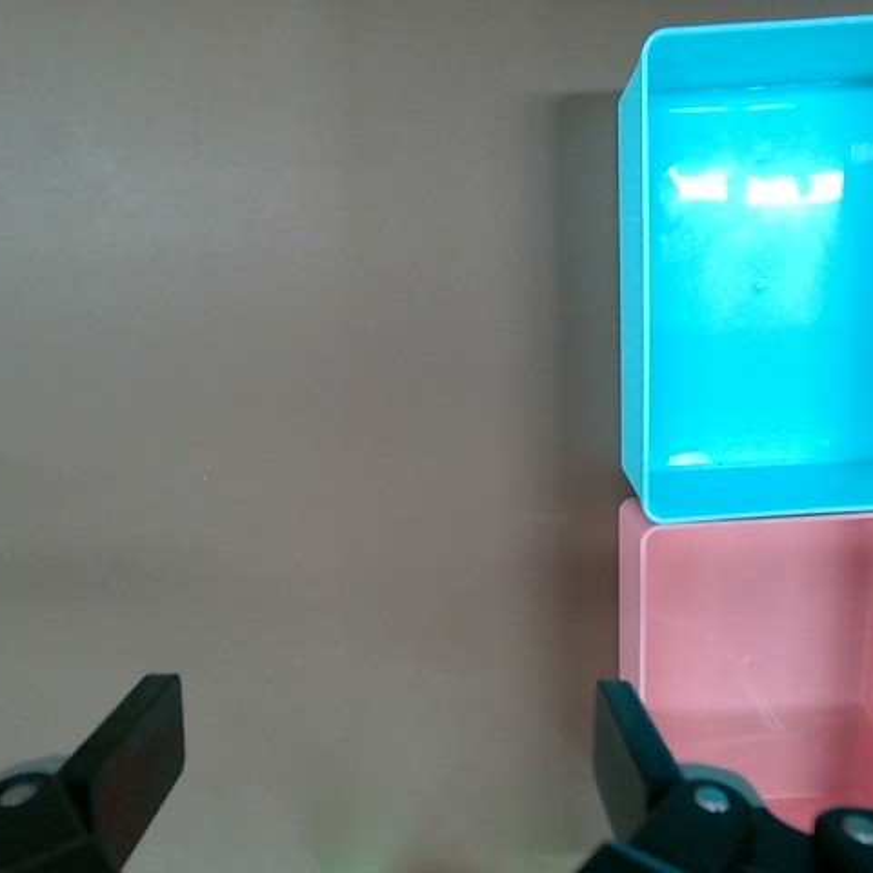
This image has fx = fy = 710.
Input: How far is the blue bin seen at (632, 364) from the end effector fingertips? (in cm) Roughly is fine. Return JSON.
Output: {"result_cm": 41}
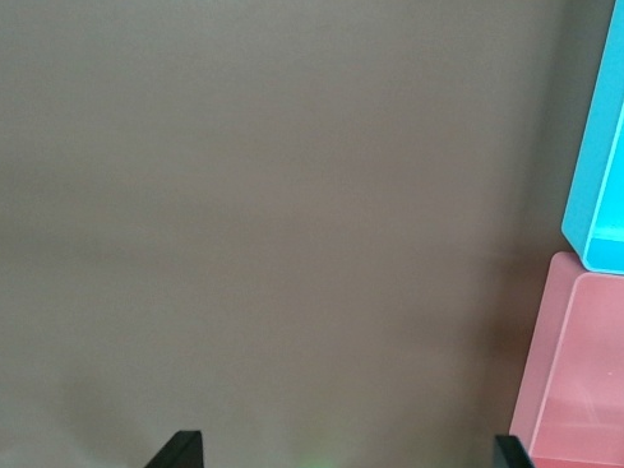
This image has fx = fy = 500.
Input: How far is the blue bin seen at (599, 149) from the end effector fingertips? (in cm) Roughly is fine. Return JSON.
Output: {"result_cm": 43}
